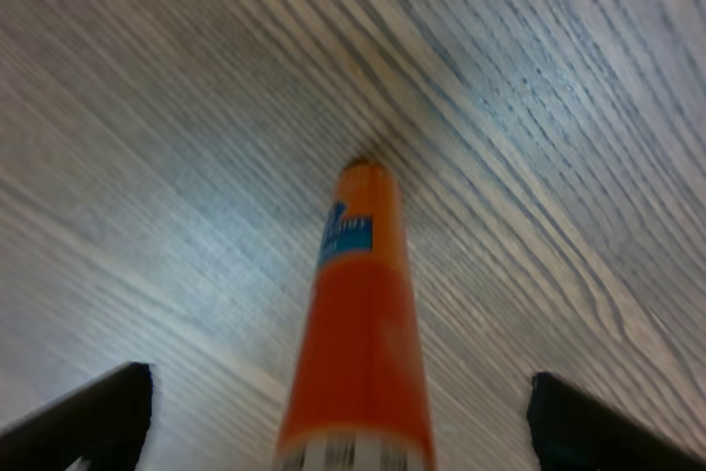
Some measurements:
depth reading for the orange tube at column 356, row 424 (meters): 0.066
